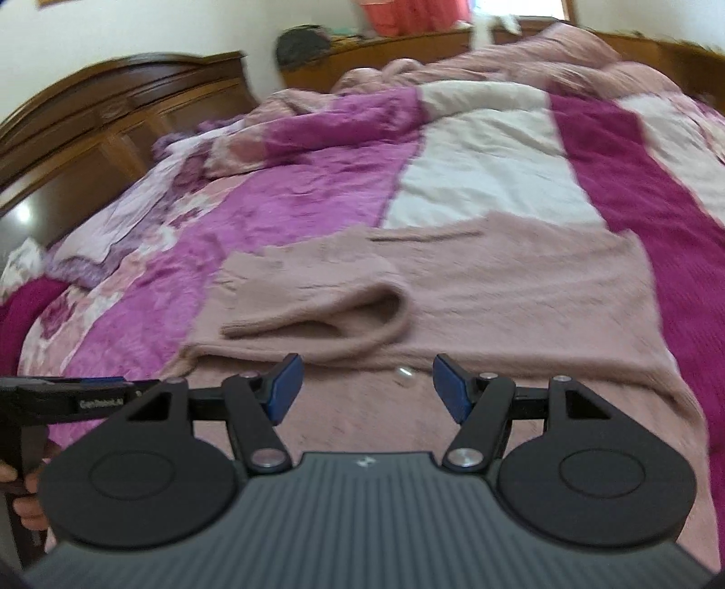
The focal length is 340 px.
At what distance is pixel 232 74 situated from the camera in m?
1.66

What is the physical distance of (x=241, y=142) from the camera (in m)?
0.78

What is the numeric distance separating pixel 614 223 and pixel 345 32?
8.846 feet

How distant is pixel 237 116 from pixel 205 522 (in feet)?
6.28

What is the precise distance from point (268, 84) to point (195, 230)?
206.3cm

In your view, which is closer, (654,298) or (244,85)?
(654,298)

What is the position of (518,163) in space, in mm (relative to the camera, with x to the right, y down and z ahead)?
(237, -183, 473)

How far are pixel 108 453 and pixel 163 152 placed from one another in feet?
4.75

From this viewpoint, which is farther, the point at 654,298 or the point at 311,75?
the point at 311,75

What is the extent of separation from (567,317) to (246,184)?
0.72m

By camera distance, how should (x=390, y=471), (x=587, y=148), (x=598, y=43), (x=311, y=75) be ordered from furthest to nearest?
(x=311, y=75)
(x=598, y=43)
(x=587, y=148)
(x=390, y=471)

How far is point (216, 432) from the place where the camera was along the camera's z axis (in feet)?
0.70

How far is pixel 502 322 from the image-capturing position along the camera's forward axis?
247 mm

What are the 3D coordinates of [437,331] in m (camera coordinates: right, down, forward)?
(0.053, 0.040, 0.253)

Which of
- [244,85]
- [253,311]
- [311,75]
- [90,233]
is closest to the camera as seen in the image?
[253,311]

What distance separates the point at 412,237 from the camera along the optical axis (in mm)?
384

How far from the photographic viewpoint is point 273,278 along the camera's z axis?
325 mm

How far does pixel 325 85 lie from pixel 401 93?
1.84 m

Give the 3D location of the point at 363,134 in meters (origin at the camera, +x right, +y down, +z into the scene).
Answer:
(-0.010, -0.321, 0.696)

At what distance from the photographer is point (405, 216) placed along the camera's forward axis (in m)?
0.43

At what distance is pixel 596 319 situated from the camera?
22.0 centimetres

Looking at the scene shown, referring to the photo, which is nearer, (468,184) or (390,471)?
(390,471)

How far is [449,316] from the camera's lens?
10.43 inches
